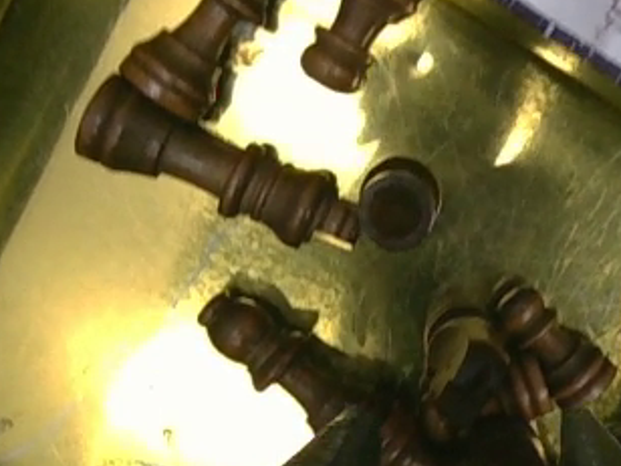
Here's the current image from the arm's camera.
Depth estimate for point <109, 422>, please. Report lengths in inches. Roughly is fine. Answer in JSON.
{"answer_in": 8}

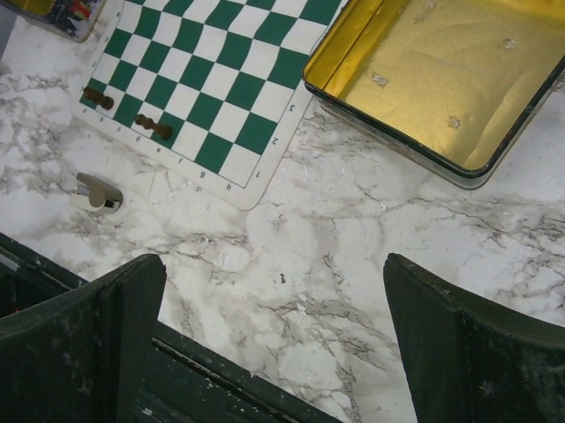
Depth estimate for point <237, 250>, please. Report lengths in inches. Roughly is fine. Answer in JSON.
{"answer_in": 15}

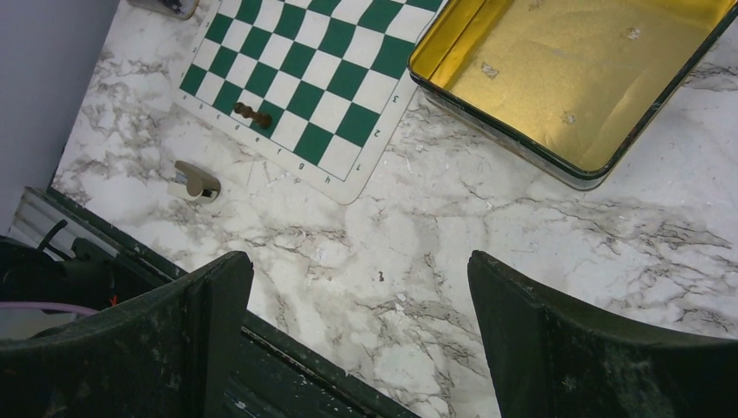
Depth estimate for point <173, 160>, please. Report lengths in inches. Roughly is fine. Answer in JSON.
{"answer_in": 19}

